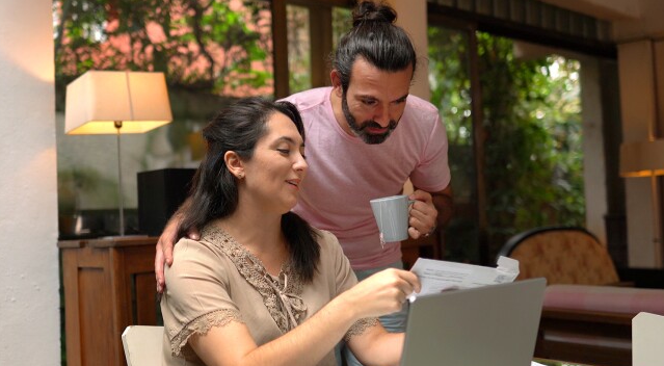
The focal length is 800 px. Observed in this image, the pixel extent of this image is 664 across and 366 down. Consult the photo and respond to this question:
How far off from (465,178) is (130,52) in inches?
90.1

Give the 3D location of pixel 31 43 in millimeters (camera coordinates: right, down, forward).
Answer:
(-1072, -499, 2834)

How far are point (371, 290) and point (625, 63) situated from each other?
625 cm

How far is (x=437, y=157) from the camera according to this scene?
2.39 meters

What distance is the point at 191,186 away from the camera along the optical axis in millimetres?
1879

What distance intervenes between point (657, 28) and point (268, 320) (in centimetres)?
597

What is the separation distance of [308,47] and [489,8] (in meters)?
1.69

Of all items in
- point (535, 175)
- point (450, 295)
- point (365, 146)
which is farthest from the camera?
point (535, 175)

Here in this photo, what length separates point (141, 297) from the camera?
2.87m

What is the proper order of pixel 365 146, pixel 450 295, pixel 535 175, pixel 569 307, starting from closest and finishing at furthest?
pixel 450 295
pixel 365 146
pixel 569 307
pixel 535 175

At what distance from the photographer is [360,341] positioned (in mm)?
1737

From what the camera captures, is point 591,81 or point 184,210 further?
point 591,81

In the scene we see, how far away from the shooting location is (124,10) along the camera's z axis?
4879 millimetres

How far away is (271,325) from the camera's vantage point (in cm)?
162

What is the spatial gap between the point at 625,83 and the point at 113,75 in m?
5.25

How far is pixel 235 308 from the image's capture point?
1.50m

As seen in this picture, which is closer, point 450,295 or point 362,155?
point 450,295

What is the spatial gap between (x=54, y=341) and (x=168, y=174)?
0.73 metres

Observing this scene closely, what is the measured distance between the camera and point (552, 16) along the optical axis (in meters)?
6.20

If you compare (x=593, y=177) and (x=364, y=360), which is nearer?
(x=364, y=360)

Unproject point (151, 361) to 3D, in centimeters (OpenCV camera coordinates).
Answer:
(-38, 38, 169)

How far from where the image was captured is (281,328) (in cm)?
164

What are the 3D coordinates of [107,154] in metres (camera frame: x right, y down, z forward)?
(-1.30, -0.17, 4.61)
